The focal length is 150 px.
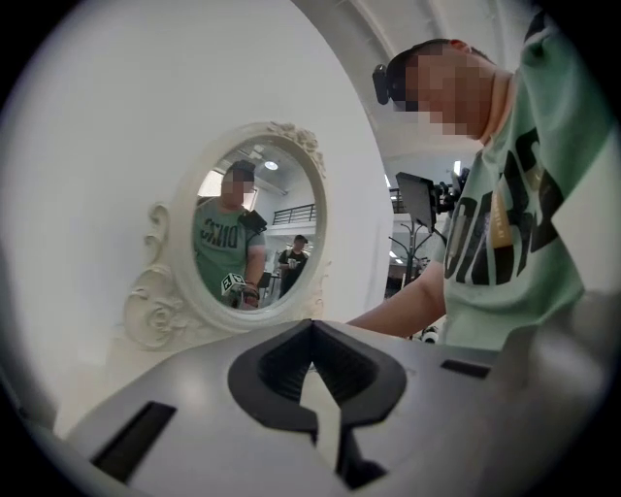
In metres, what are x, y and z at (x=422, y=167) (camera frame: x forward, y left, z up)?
(3.872, -3.780, 2.728)

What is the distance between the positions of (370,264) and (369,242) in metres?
0.19

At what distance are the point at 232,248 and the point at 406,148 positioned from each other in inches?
225.46

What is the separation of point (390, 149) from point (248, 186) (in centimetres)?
551.1

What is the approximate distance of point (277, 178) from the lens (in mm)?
474

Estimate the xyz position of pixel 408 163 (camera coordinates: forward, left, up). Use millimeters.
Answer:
(4015, -3289, 2860)

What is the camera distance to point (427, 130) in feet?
9.93

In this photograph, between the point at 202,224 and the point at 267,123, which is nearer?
the point at 202,224

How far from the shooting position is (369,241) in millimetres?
1062

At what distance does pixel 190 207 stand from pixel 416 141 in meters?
5.82

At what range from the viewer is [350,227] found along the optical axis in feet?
2.63

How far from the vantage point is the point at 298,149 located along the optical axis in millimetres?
474

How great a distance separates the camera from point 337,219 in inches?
26.75

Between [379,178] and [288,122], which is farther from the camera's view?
[379,178]

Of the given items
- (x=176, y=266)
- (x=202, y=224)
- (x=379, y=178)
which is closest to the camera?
(x=176, y=266)

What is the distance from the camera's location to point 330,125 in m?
0.61

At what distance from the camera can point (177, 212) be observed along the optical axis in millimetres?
235
